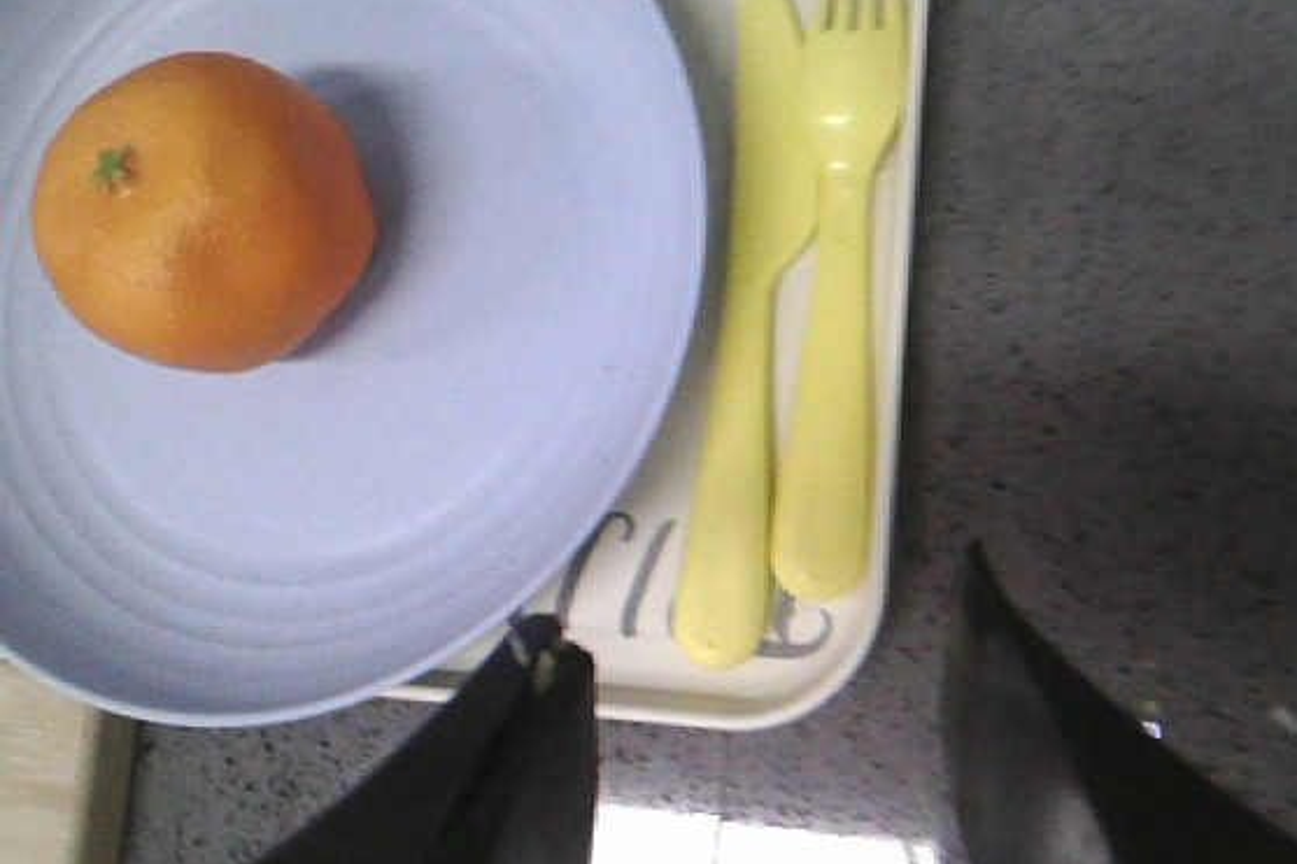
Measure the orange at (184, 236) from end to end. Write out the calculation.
True span ≈ 7.1 cm
Edge pixels: (103, 338), (302, 89)
Apparent span = √((302 - 103)² + (338 - 89)²) = 319 px
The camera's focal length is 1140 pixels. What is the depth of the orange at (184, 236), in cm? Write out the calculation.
Distance = focal length · true span / apparent span = 1140 · 7.1 / 319 = 25.4 cm
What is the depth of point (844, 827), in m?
0.259
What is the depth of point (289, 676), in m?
0.268
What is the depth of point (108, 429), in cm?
30.9
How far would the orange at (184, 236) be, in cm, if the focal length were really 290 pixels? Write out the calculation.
Distance = focal length · true span / apparent span = 290 · 7.1 / 319 = 6.5 cm
